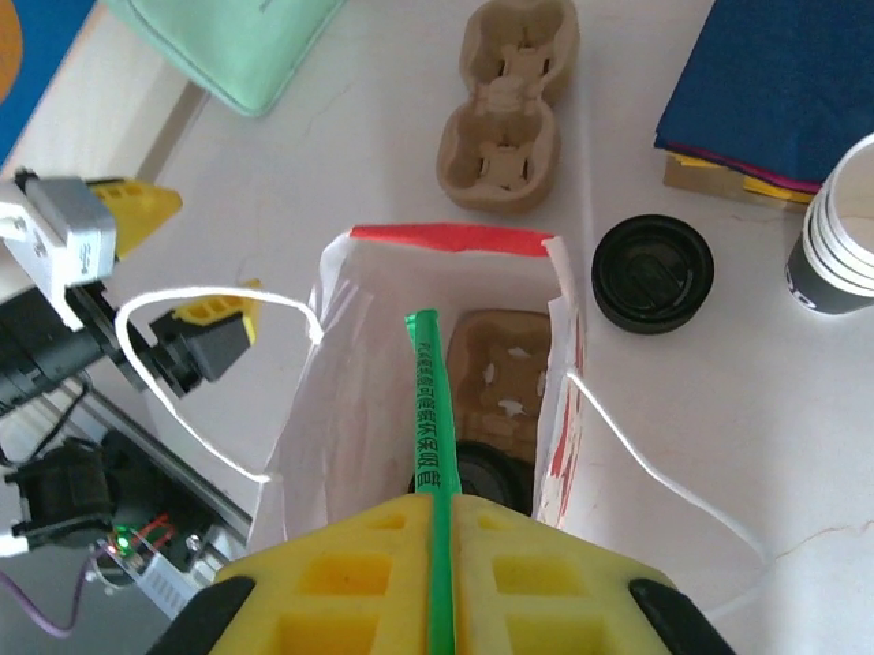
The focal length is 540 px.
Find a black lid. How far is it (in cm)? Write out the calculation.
Position in the image: (653, 262)
Endpoints: (593, 274), (713, 274)
Size in pixels = 713 - 593 = 120 px
Actual size: about 8.9 cm
Depth = focal length * actual size / size in pixels = 540 * 8.9 / 120 = 40.0 cm
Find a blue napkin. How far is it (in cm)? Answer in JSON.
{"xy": [774, 88], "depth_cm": 41.0}
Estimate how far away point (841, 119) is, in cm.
39.1
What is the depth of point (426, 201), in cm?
57.1
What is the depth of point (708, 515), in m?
0.424
